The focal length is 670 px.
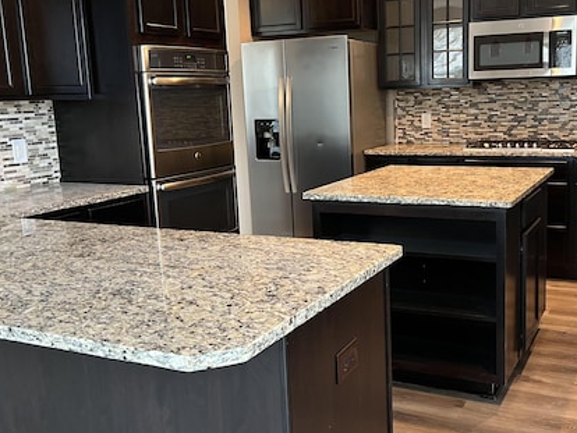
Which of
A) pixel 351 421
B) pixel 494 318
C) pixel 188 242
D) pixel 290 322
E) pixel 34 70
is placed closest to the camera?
pixel 290 322

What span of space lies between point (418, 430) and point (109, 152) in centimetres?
213

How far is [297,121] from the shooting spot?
490 centimetres

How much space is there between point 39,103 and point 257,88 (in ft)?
5.82

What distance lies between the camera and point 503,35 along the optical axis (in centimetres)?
451

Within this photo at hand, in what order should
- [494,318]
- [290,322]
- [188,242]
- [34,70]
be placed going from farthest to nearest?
[34,70] → [494,318] → [188,242] → [290,322]

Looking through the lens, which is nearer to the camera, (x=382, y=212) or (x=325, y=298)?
(x=325, y=298)

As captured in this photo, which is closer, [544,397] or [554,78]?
[544,397]

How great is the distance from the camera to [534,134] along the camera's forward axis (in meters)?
4.91

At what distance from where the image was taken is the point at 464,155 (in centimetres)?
454

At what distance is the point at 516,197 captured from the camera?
2.59 meters

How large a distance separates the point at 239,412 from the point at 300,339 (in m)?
0.19

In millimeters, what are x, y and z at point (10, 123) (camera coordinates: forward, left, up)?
(3576, 1419, 481)

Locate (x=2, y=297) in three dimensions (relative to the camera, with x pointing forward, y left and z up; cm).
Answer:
(158, 64, -18)

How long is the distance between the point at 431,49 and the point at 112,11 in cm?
242

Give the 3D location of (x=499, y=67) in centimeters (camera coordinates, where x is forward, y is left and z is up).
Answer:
(458, -149, 105)

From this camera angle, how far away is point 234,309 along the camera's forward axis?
1.39 meters

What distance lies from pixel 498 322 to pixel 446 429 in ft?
1.58

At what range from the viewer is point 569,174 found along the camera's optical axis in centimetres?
424

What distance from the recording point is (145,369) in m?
1.43

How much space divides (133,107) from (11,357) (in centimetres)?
212

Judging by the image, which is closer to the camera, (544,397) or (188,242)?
(188,242)

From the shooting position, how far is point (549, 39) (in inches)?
172
